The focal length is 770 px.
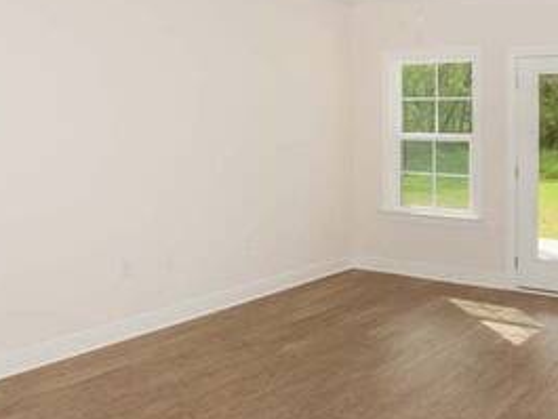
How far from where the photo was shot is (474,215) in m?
6.56

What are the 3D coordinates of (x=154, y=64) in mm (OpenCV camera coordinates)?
(-839, -1013, 5521)

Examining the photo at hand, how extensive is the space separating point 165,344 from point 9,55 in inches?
80.1

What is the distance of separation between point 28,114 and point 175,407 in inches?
78.3

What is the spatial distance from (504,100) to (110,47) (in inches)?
123

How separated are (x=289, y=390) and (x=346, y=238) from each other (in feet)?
10.6

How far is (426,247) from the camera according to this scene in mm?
6893

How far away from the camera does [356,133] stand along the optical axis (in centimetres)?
729

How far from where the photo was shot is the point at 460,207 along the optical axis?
6.73 metres

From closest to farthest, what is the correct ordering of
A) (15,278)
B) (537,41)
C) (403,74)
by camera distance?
(15,278) < (537,41) < (403,74)

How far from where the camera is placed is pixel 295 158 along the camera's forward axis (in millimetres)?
6745

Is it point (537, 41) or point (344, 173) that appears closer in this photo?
point (537, 41)

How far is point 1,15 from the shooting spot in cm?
466

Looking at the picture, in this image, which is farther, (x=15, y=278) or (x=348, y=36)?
(x=348, y=36)

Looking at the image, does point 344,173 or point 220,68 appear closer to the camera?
point 220,68

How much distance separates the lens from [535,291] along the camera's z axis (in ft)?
20.3

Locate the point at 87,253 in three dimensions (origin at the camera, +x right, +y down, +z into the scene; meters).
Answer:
(-1.22, 0.29, 5.22)

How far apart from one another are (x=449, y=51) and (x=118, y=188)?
306 centimetres

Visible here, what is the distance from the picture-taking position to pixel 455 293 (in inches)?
248

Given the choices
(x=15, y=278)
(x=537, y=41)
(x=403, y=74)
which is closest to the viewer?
(x=15, y=278)

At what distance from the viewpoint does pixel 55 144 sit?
4.99 meters

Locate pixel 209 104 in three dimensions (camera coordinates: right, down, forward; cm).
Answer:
(-50, -80, 596)

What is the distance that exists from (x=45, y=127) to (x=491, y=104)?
3522 millimetres
